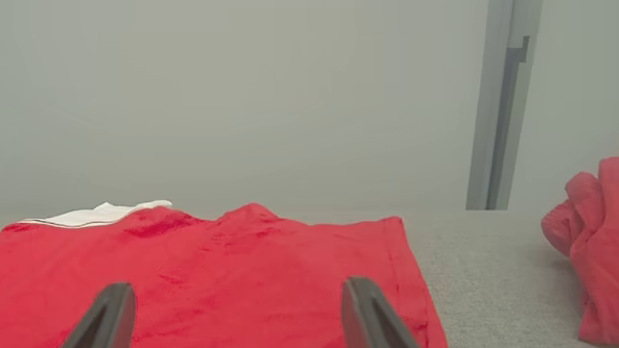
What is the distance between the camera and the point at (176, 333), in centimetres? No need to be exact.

31

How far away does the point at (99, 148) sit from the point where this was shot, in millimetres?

851

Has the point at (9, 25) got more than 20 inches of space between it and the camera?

yes

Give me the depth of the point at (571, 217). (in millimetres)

401

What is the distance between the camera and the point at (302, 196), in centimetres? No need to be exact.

85

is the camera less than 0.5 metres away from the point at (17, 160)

no

